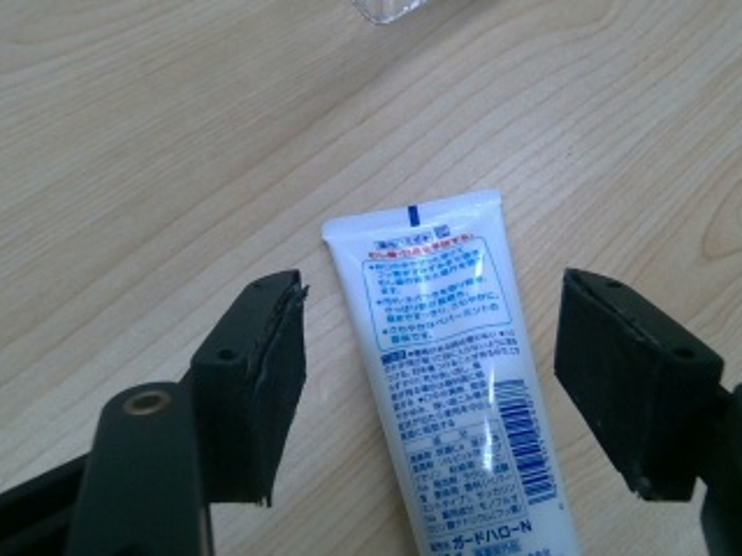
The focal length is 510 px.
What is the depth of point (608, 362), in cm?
8.3
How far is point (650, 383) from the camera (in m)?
0.072
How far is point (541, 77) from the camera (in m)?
0.194
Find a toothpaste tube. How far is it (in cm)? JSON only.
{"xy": [423, 253], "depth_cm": 16.3}
